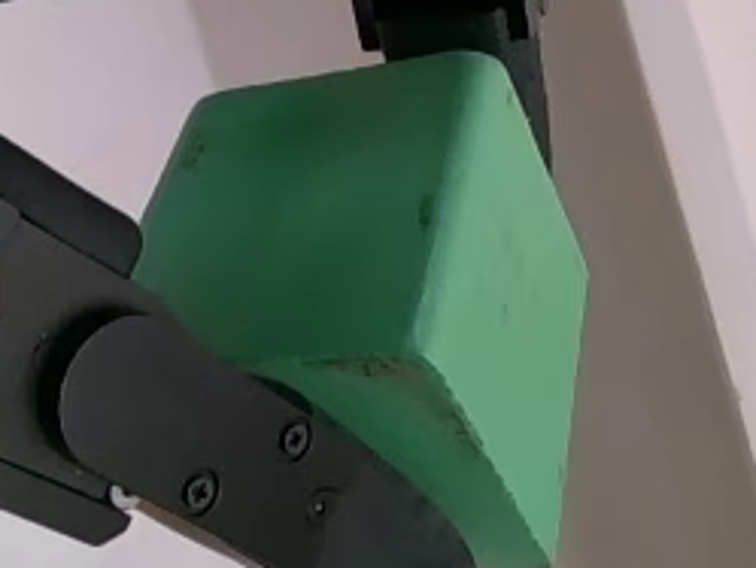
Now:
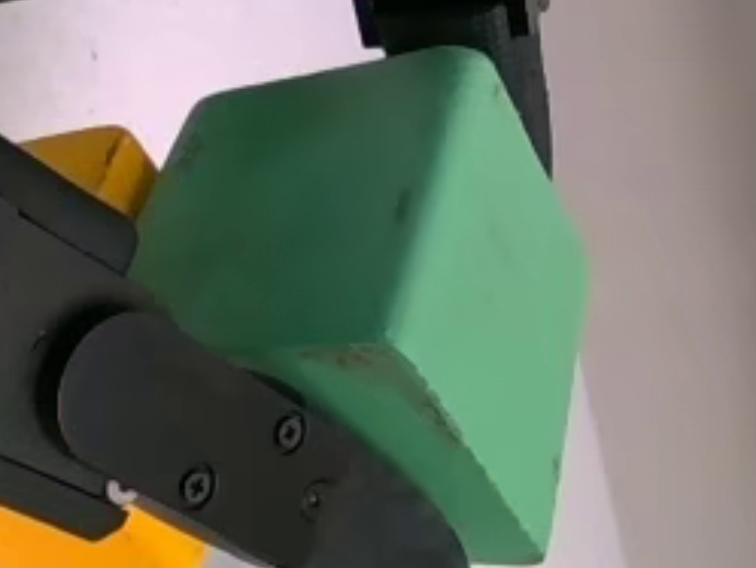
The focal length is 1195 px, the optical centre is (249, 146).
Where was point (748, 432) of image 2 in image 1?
out of view
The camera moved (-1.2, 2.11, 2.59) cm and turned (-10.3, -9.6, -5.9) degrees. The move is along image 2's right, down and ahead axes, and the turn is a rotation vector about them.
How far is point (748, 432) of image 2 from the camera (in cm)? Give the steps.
In image 1: out of view, so can't triangulate
Estimated depth: about 63.4 cm
